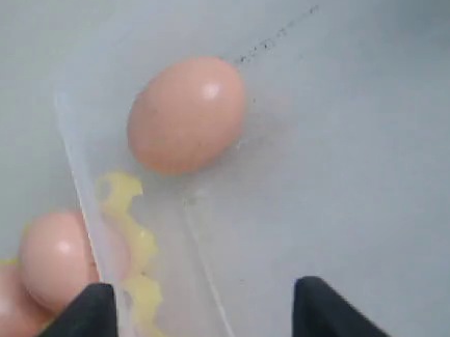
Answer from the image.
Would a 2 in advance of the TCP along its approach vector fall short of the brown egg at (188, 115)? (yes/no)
Yes
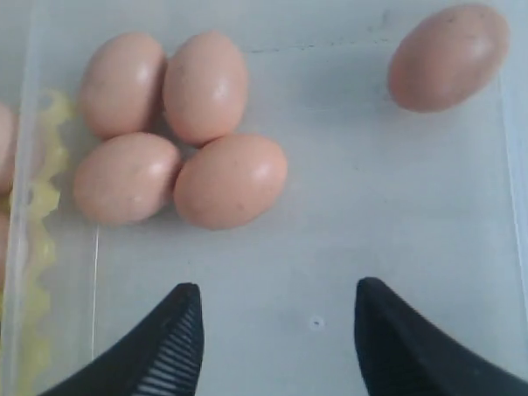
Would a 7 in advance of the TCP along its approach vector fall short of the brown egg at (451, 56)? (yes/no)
No
